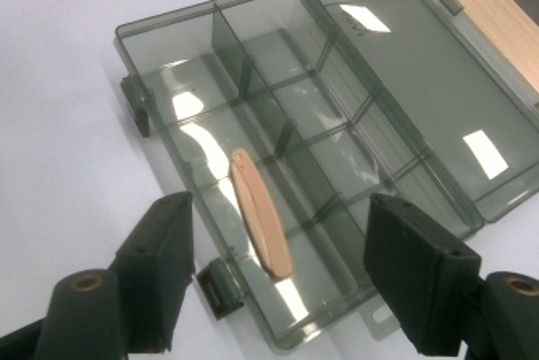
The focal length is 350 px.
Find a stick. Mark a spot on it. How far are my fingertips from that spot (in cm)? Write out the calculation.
Where the fingertips would meet: at (275, 214), depth ~ 11.2 cm
Stick: at (259, 212), depth ~ 20.1 cm
Ahead = object depth - fingertip depth = 20.1 - 11.2 = 8.9 cm
Right of the fingertips ~ -0.2 cm
Down from the fingertips ~ 0.4 cm
Straight-line distance = sqrt(ahead**2 + right**2 + down**2) = sqrt(8.9**2 + (-0.2)**2 + 0.4**2) = 8.9 cm
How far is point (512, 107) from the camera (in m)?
0.26
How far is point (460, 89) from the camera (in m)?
0.27
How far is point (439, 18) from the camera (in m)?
0.29
